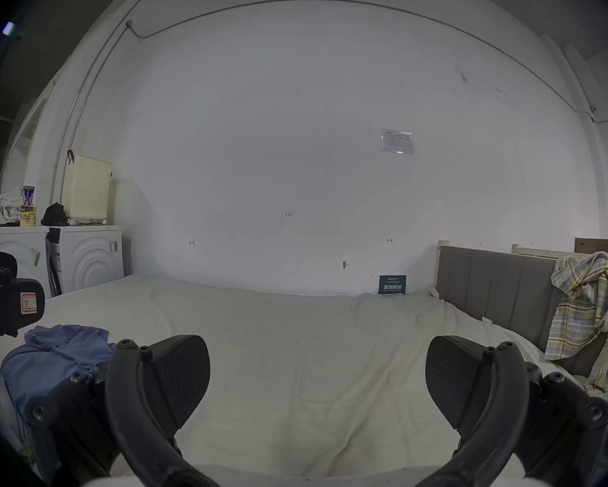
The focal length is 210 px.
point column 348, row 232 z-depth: 121.2 centimeters
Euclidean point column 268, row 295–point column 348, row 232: 57.6 centimeters
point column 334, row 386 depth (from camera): 42.3 centimeters
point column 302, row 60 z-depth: 116.2 centimeters
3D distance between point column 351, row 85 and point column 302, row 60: 42.7 centimeters
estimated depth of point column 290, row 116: 119.8 centimeters
